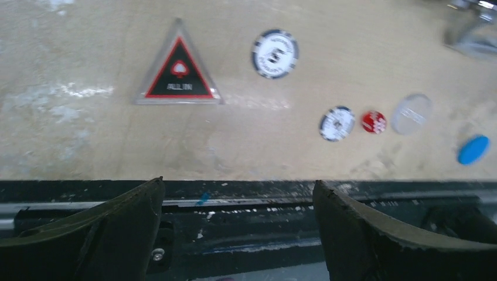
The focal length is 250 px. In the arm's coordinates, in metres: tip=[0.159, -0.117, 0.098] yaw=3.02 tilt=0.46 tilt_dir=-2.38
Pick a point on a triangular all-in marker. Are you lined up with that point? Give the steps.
Triangular all-in marker: at (178, 83)
Going straight down, the gripper lands at: (212, 122)
Error right in the picture ~ -0.025 m
Error up in the picture ~ 0.040 m
Picture right, in the arm's axes = (cos(yaw), sin(yaw)) = (cos(3.02), sin(3.02)) = (-0.993, 0.121)
Picture up, in the arm's axes = (-sin(yaw), cos(yaw)) = (-0.121, -0.993)
Move = error right * picture right + error up * picture up = -0.025 * (-0.993, 0.121) + 0.040 * (-0.121, -0.993) = (0.020, -0.043) m
Target = tip + move = (0.159, -0.117) + (0.020, -0.043) = (0.179, -0.160) m
Length of the move = sqrt(0.020**2 + (-0.043)**2) = 0.047 m
Lined up (within 0.02 m)? 0.047 >= 0.02, so no
